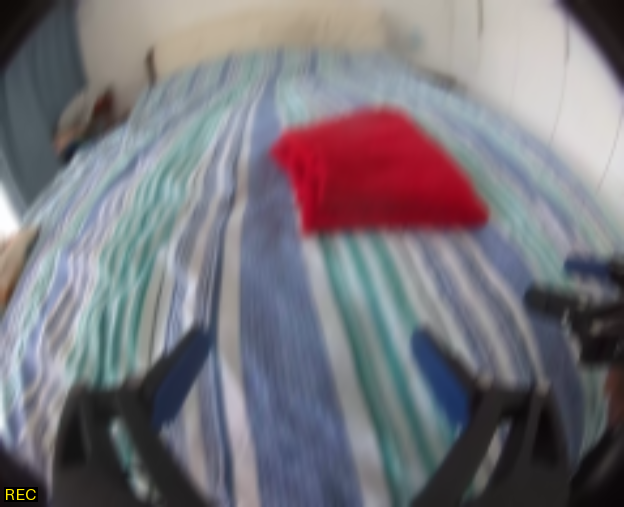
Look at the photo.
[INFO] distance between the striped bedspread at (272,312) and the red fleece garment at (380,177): 145 millimetres
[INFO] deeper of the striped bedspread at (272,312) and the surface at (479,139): The surface at (479,139)
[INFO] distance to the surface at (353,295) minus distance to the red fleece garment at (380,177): -36 millimetres
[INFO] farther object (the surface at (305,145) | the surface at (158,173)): The surface at (158,173)
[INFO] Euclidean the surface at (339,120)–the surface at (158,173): 288 millimetres
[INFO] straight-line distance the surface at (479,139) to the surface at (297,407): 505 millimetres
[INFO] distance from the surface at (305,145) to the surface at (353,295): 177 millimetres
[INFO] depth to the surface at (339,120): 309 millimetres
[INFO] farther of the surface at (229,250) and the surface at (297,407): The surface at (229,250)
